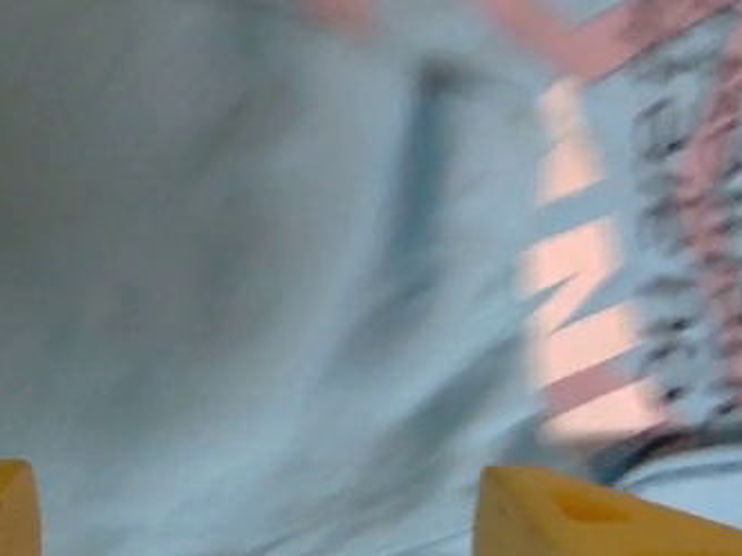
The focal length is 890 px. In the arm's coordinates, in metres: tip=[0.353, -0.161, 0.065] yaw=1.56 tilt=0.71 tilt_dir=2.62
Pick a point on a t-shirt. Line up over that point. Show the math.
T-shirt: pixel (263, 88)
Spot straight below the gripper: (113, 436)
Offset right in the image ≈ 0.027 m
Offset up in the image ≈ 0.062 m
Image right, in the arm's axes = (cos(yaw), sin(yaw)) = (cos(1.56), sin(1.56)) = (0.011, 1.000)
Image up, in the arm's axes = (-sin(yaw), cos(yaw)) = (-1.000, 0.011)
Move = offset right × image right + offset up × image up = 0.027 × (0.011, 1.000) + 0.062 × (-1.000, 0.011) = (-0.062, 0.028) m
New position = tip + move = (0.353, -0.161) + (-0.062, 0.028) = (0.291, -0.133) m
Length of the move = √((-0.062)² + 0.028²) = 0.068 m
Already lined up (within 0.02 m)? 0.068 ≥ 0.02, so no
